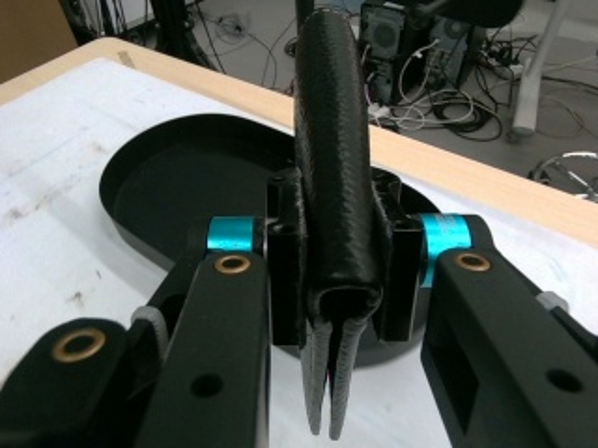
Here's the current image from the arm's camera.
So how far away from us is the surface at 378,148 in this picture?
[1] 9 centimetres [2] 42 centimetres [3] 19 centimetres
2
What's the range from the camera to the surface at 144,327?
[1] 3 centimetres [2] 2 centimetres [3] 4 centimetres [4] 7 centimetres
4
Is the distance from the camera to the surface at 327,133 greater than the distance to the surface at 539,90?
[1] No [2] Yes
1
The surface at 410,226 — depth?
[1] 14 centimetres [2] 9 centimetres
2
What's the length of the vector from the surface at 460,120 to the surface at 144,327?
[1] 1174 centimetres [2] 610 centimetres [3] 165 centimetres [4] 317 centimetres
3
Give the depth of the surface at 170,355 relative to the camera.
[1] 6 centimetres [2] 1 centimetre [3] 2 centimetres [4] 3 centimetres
1
